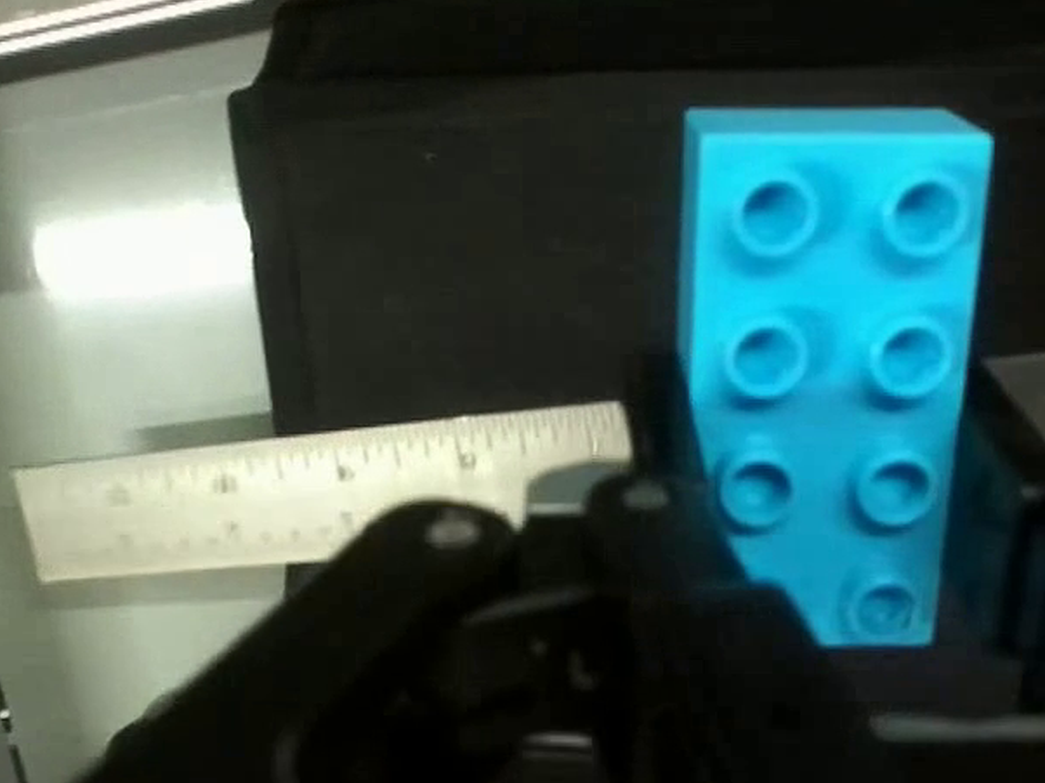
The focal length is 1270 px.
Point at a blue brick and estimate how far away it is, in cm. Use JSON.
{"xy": [830, 322], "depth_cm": 15.7}
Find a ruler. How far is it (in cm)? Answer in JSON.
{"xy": [318, 490], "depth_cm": 24.3}
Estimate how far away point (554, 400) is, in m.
0.26
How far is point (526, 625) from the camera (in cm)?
11.7
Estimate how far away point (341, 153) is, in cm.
25.6
